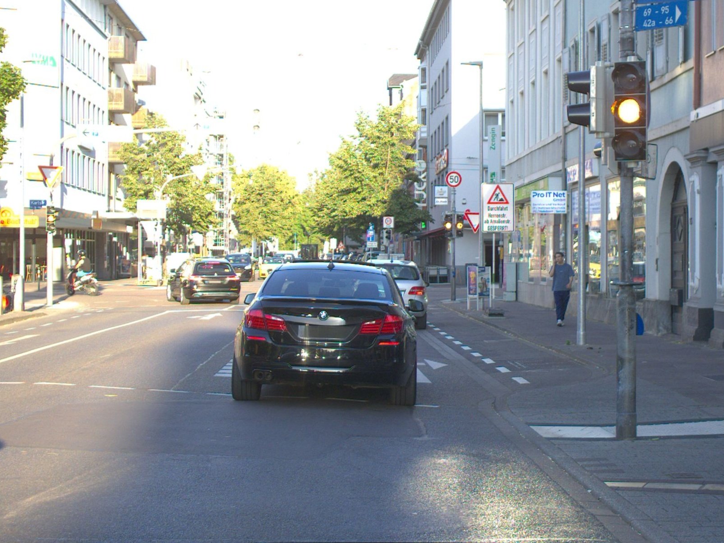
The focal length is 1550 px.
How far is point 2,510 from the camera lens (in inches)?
347

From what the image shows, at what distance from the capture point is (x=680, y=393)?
16877mm

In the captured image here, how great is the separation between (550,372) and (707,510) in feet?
39.1

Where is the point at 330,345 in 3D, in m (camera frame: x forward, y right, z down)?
(14.62, -0.30, 0.70)

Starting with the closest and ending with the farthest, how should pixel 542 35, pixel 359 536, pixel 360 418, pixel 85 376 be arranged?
pixel 359 536, pixel 360 418, pixel 85 376, pixel 542 35

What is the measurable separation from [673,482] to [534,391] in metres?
7.06

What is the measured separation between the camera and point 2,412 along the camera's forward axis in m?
14.3

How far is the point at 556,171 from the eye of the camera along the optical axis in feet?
151

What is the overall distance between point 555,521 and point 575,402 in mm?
7637

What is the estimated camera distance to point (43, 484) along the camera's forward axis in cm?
985

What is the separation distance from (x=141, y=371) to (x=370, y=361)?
216 inches

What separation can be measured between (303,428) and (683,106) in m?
17.4

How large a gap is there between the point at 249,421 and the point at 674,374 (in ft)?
26.2

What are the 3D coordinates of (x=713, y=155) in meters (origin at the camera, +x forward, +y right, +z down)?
(25.98, 5.90, -1.94)

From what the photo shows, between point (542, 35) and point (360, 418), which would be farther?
point (542, 35)

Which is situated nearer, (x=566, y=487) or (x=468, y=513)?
(x=468, y=513)

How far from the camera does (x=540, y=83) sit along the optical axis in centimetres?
5053

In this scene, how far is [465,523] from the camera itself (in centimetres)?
868

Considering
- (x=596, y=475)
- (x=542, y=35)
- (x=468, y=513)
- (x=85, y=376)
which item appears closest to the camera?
(x=468, y=513)

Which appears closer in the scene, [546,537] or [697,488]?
[546,537]

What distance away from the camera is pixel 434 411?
50.9 feet

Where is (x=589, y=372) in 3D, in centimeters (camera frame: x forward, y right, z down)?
(2065, 303, 133)

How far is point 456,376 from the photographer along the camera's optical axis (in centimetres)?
2071
